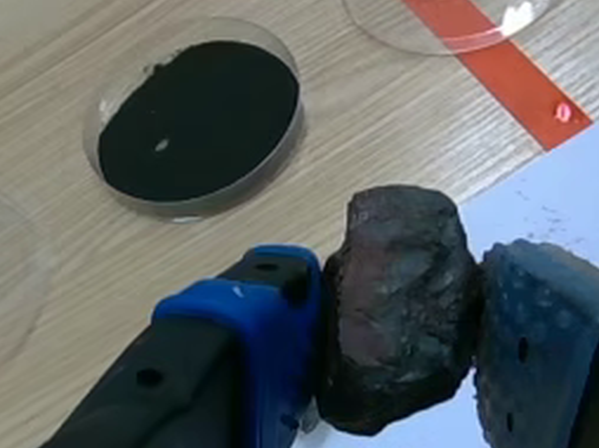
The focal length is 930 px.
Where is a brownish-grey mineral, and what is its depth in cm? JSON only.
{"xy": [406, 279], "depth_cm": 12.4}
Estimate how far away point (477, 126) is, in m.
0.335
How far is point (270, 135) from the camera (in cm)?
35.0
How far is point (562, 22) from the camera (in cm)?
34.7
